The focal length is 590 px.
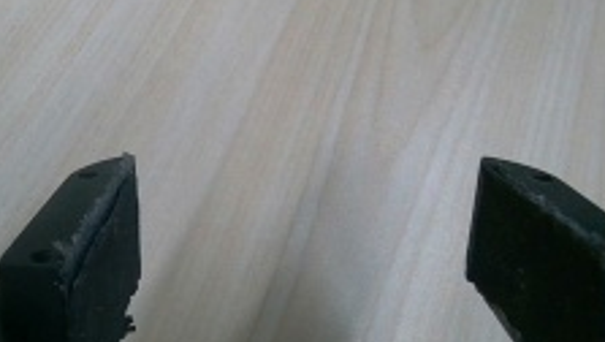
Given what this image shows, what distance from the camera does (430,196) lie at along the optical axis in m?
0.151

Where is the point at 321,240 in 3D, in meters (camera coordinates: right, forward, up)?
(0.004, 0.139, -0.016)

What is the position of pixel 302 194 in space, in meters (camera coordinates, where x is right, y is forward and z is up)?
(0.000, 0.142, -0.005)

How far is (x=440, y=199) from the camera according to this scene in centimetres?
15.1

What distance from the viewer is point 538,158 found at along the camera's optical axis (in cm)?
16.4

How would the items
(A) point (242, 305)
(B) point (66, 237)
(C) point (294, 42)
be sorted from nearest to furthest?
(B) point (66, 237) → (A) point (242, 305) → (C) point (294, 42)

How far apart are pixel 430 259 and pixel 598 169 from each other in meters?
0.060

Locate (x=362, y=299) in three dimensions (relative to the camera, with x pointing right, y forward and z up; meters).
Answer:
(0.013, 0.136, -0.029)

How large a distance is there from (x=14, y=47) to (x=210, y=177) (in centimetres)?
5.6

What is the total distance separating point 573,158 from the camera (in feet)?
0.550

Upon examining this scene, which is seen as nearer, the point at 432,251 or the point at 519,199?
the point at 519,199

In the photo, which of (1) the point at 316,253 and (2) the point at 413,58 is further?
(2) the point at 413,58

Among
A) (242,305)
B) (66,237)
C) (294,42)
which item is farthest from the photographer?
(294,42)

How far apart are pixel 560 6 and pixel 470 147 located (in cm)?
6.4

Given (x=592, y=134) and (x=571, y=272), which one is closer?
(x=571, y=272)

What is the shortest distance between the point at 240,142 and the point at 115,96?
0.032 meters

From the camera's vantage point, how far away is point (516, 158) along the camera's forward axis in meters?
0.162

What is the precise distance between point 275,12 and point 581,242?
11.1 cm

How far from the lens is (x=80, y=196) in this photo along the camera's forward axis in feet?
0.254

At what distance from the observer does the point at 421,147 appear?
0.155 m

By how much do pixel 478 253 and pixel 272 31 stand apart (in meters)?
0.089

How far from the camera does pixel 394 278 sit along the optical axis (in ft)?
0.461

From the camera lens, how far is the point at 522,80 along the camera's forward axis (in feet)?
0.568
